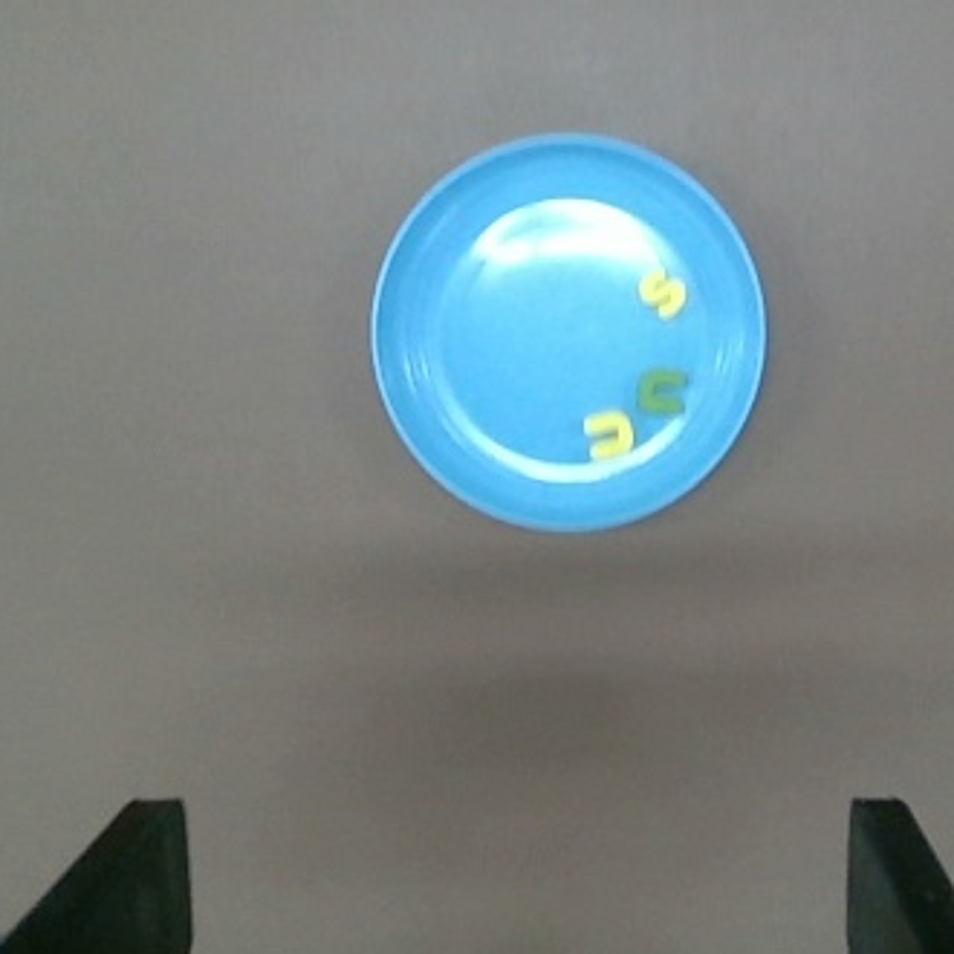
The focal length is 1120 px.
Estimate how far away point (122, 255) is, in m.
0.584
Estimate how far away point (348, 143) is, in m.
0.576
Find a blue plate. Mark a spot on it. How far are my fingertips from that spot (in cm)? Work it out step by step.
Where the fingertips would meet: at (522, 823), depth ≈ 16.4 cm
Blue plate: at (568, 307), depth ≈ 57.7 cm
Forward = object depth − fingertip depth = 57.7 − 16.4 = 41.3 cm
Right of the fingertips ≈ -0.2 cm
Down from the fingertips ≈ -11.0 cm
Straight-line distance = √(forward² + right² + down²) = √(41.3² + (-0.2)² + (-11.0)²) = 42.7 cm
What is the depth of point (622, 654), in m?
0.601
